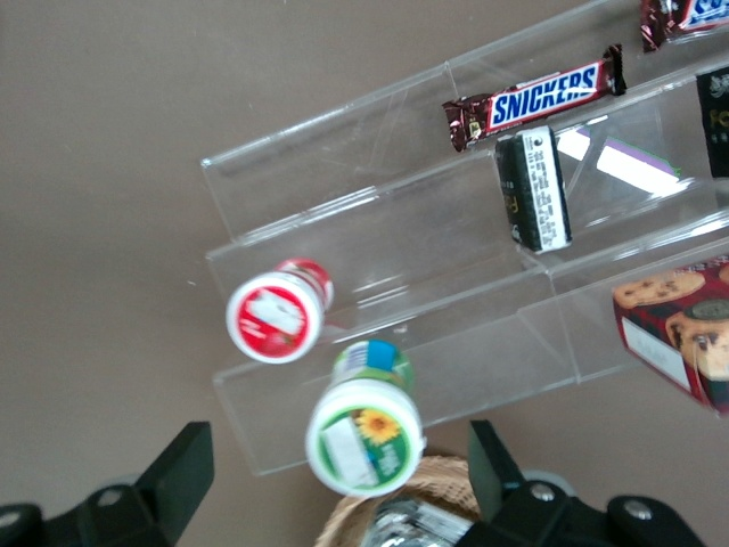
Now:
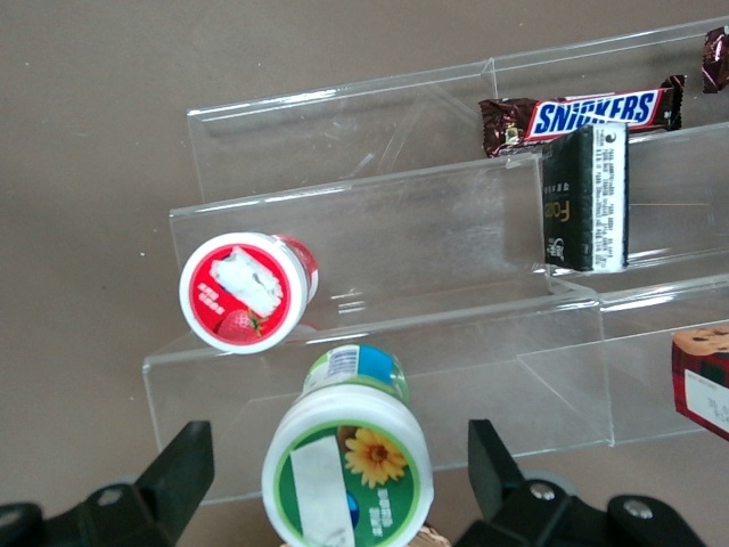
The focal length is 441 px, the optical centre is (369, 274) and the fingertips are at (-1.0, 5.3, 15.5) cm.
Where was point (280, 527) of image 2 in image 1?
[327, 478]
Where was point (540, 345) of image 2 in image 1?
[509, 315]
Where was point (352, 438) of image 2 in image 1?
[359, 416]
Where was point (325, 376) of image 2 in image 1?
[343, 371]
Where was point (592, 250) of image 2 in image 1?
[539, 233]
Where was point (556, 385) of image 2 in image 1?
[526, 344]
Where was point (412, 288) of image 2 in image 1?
[410, 279]
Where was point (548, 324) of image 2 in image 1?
[512, 299]
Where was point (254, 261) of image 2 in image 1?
[277, 297]
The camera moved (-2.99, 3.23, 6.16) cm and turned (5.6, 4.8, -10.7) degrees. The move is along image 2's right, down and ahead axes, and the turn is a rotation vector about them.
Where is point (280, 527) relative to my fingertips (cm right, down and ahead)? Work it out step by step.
In image 1: (327, 478)
Lens distortion: small
Corrected for the turn = (327, 478) rotated by (-5.6, -4.8, 10.7) degrees = (242, 521)
Shift in x = 242 − 280 = -38 px
Pixels from centre = 242 − 369 = -127 px
Depth = (focal length × move right − pixels from centre × move ahead) ÷ shift = (441 × (-2.99) − (-127) × 6.16) ÷ (-38) = (-1318.59 − (-782.32)) ÷ (-38) = -536.27 ÷ (-38) = 14.1 cm
Right of the camera ≈ -2.9 cm
Down from the camera ≈ 8.2 cm
From the fingertips = (right, down, depth) − fingertips = (-2.9, 8.2, 14.1) − (-1.0, 5.3, 15.5) = (-1.9, 2.9, -1.4) cm
Is that point where the fingertips would close? no
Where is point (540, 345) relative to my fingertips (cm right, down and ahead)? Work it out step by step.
In image 1: (509, 315)
Lens distortion: small
Corrected for the turn = (509, 315) rotated by (-5.6, -4.8, 10.7) degrees = (458, 379)
Shift in x = 458 − 540 = -82 px
Pixels from centre = 458 − 369 = 89 px
Depth = (focal length × move right − pixels from centre × move ahead) ÷ shift = (441 × (-2.99) − 89 × 6.16) ÷ (-82) = (-1318.59 − 548.24) ÷ (-82) = -1866.83 ÷ (-82) = 22.8 cm
Right of the camera = (x − centre x) × depth ÷ focal length = (540 − 369) × 22.8 ÷ 441 = 8.8 cm
Down from the camera = (y − centre y) × depth ÷ focal length = (345 − 274) × 22.8 ÷ 441 = 3.7 cm
From the fingertips = (right, down, depth) − fingertips = (8.8, 3.7, 22.8) − (-1.0, 5.3, 15.5) = (9.8, -1.6, 7.3) cm
Is that point where the fingertips would close? no
